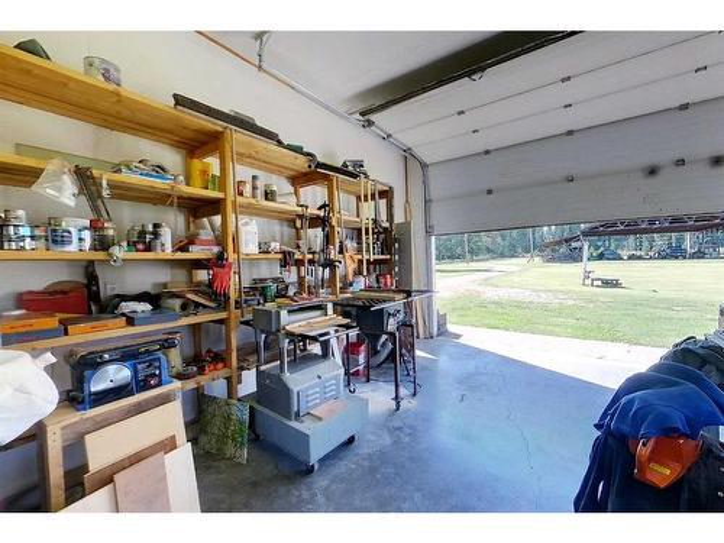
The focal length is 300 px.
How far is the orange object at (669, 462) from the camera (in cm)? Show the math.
Opposite edges: (630, 448), (701, 448)
Physical span ≈ 20.7 cm
Apparent span = 701 - 630 = 71 px
Distance from the camera = focal length * physical span / apparent span = 300 * 20.7 / 71 = 87.5 cm
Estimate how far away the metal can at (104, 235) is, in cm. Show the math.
Opposite edges: (103, 219), (103, 251)
Physical span ≈ 17.8 cm
Apparent span = 251 - 219 = 32 px
Distance from the camera = focal length * physical span / apparent span = 300 * 17.8 / 32 = 166.9 cm
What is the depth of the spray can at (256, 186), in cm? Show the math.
Opposite edges: (255, 174), (256, 199)
Physical span ≈ 20.8 cm
Apparent span = sqrt((256 - 255)^2 + (199 - 174)^2) = 25 px
Distance from the camera = focal length * physical span / apparent span = 300 * 20.8 / 25 = 249.6 cm
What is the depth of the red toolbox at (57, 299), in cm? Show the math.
Opposite edges: (17, 301), (88, 301)
Physical span ≈ 39.7 cm
Apparent span = 88 - 17 = 71 px
Distance from the camera = focal length * physical span / apparent span = 300 * 39.7 / 71 = 167.7 cm
